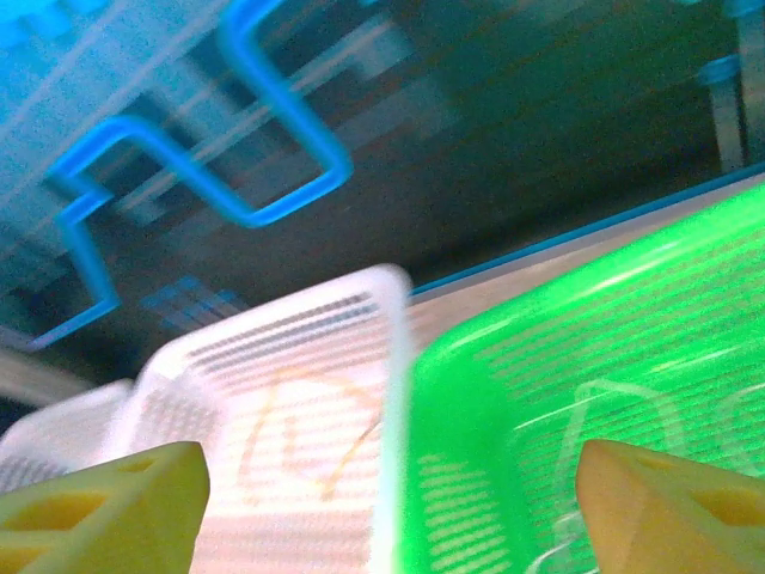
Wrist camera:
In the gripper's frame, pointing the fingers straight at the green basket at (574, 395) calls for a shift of 13 centimetres right and 13 centimetres down.
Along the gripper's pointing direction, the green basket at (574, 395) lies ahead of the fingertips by 19 centimetres.
